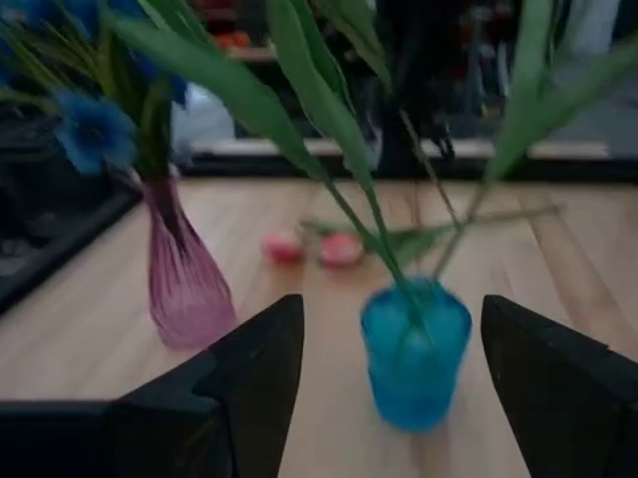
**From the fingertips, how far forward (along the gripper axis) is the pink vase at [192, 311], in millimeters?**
215 millimeters

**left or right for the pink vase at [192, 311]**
left

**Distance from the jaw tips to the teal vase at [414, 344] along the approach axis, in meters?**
0.122 meters

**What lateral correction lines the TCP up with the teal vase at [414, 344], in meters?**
right by 0.022 meters

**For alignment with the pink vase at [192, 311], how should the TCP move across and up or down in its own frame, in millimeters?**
left by 148 millimeters / down by 118 millimeters

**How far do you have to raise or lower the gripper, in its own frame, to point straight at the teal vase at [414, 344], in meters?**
down by 0.088 meters

